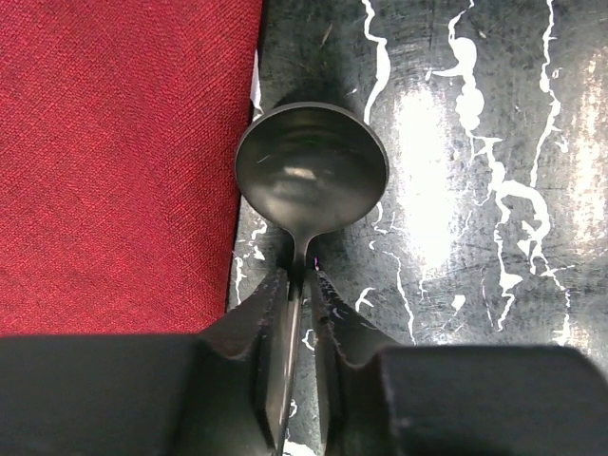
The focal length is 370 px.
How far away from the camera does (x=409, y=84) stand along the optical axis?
0.392ft

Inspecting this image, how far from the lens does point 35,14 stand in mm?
117

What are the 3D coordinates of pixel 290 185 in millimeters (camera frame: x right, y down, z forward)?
(-5, -15, 122)

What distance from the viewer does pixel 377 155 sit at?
11.5 cm

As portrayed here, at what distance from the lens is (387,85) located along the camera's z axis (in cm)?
12.0

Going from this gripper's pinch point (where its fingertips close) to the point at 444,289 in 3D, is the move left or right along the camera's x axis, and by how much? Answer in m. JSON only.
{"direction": "right", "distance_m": 0.058}

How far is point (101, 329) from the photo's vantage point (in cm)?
16.9

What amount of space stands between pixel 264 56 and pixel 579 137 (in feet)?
0.353

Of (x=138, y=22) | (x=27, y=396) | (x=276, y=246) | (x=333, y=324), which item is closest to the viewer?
(x=27, y=396)

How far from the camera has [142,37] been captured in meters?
0.115

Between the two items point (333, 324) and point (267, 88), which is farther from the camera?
point (267, 88)

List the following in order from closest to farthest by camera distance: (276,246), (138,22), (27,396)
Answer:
1. (27,396)
2. (138,22)
3. (276,246)

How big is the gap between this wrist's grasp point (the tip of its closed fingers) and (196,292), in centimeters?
4.4

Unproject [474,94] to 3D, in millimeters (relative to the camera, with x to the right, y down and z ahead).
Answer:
(55, -44, 119)

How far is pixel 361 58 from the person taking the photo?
11.8cm

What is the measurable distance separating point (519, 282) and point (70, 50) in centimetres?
18.2

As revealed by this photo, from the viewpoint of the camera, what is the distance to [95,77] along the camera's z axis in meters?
0.123

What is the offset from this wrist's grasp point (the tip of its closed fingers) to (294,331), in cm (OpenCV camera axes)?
(-0.2, 2.3, 0.7)

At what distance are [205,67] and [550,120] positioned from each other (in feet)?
0.369

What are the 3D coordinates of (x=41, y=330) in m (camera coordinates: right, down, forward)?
(-0.124, 0.046, 0.171)

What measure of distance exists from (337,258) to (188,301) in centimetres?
6.5

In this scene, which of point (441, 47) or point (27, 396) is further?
point (441, 47)

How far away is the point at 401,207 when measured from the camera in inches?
5.38

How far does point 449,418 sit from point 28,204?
16.8cm

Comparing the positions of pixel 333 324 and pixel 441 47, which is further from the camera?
pixel 441 47

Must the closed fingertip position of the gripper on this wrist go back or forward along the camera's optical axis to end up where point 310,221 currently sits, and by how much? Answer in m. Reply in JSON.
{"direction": "back", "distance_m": 0.021}
